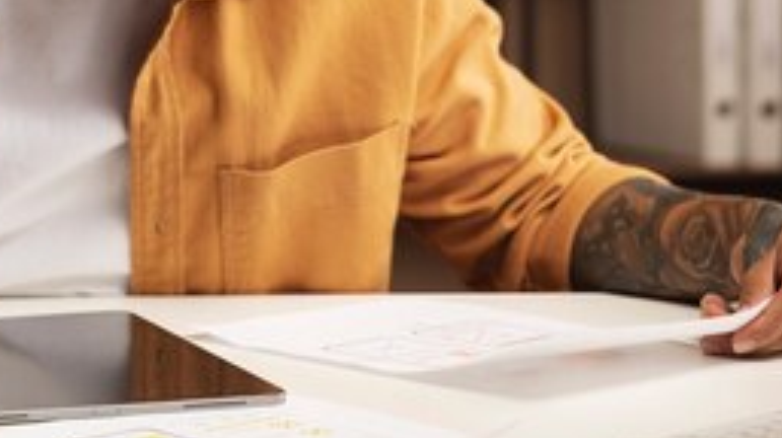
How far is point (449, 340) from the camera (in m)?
1.347
